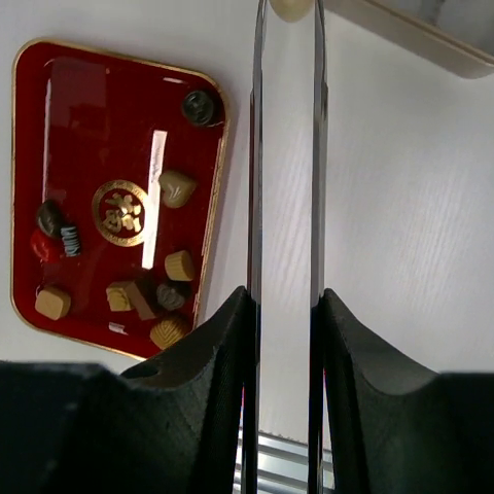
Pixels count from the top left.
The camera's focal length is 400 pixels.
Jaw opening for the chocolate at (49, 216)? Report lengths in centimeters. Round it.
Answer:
2 cm.
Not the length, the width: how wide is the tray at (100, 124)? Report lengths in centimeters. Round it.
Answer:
17 cm.
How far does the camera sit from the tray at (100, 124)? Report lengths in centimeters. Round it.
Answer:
31 cm.
